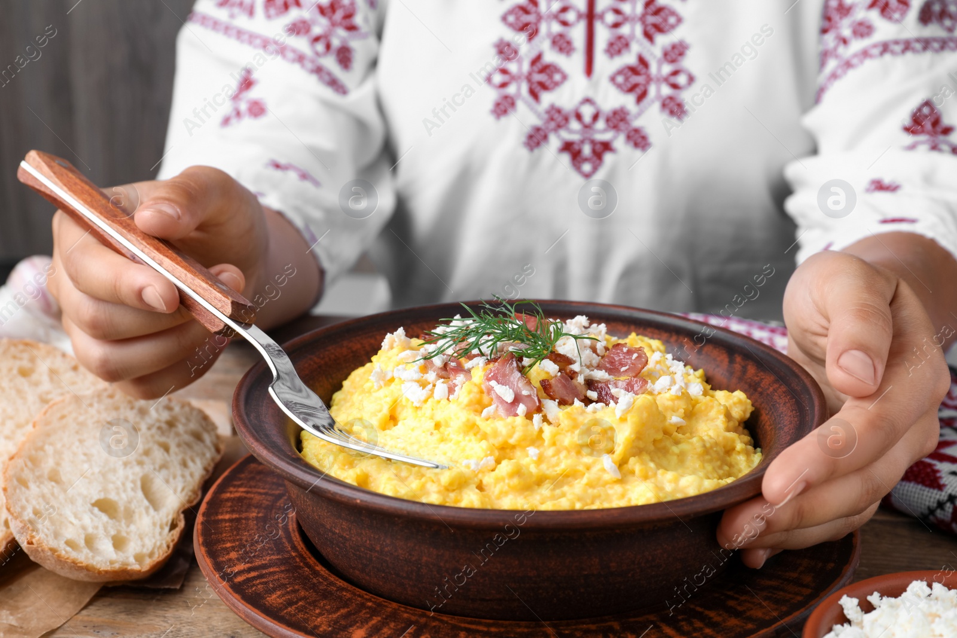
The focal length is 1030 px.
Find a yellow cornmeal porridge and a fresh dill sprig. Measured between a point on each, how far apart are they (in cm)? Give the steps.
Yellow cornmeal porridge: pixel (543, 438), depth ≈ 38.2 cm
Fresh dill sprig: pixel (500, 330), depth ≈ 42.4 cm
Gap in the image plane ≈ 4.2 cm
Depth gap = 42.4 − 38.2 = 4.2 cm
Straight-line distance = √(gap in the image plane² + depth gap²) = √(4.2² + 4.2²) = 5.9 cm
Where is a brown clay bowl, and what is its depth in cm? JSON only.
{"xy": [515, 540], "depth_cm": 33.7}
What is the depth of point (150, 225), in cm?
43.3
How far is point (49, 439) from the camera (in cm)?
47.6
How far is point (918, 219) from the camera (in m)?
0.571
